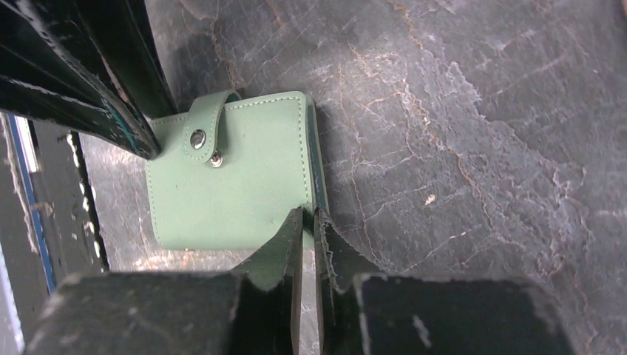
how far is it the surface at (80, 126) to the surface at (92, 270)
0.132 metres
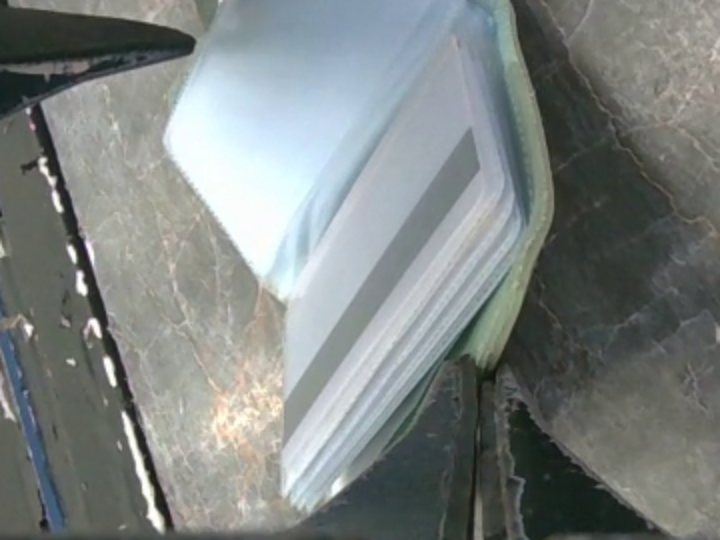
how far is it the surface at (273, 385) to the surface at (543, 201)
0.128 metres
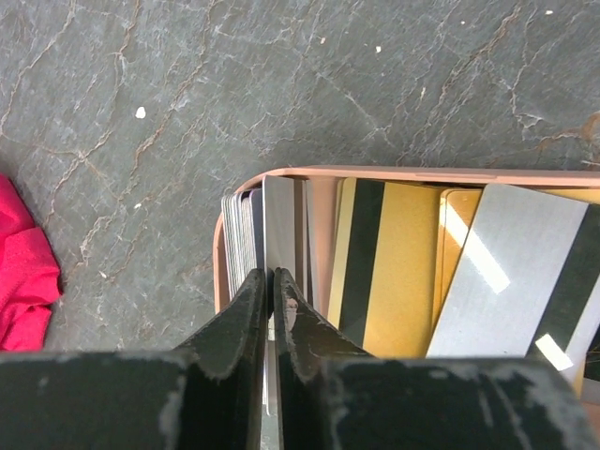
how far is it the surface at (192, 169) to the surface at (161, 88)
0.048 metres
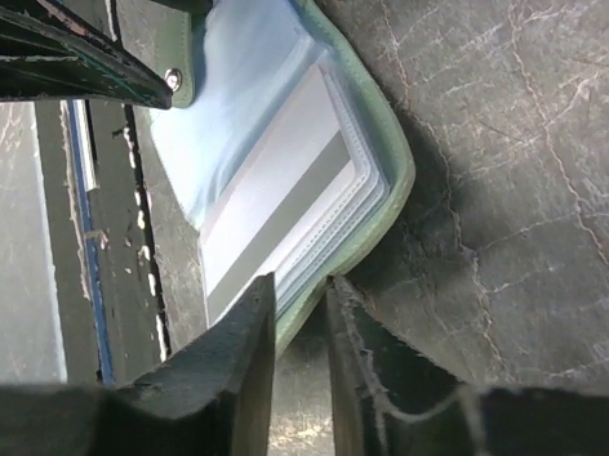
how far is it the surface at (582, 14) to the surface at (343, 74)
0.069 metres
